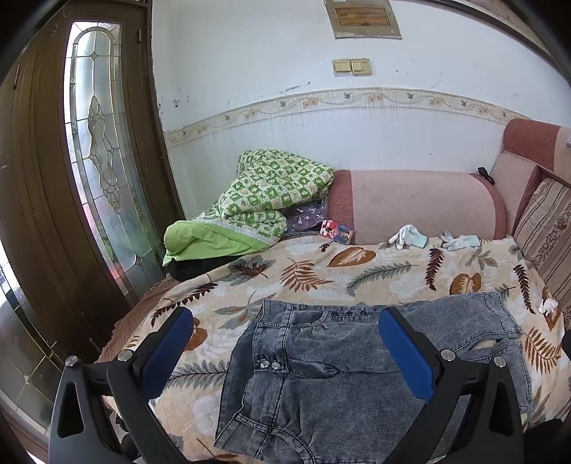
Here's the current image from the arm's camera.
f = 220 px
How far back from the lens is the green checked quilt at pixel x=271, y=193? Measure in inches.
29.8 in.
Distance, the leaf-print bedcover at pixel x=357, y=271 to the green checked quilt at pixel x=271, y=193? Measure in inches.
15.5 in.
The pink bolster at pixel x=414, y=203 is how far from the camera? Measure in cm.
68.3 cm.
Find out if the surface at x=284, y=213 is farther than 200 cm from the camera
No.
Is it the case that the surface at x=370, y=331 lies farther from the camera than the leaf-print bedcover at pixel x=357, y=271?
No.
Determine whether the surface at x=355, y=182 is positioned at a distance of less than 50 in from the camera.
Yes.
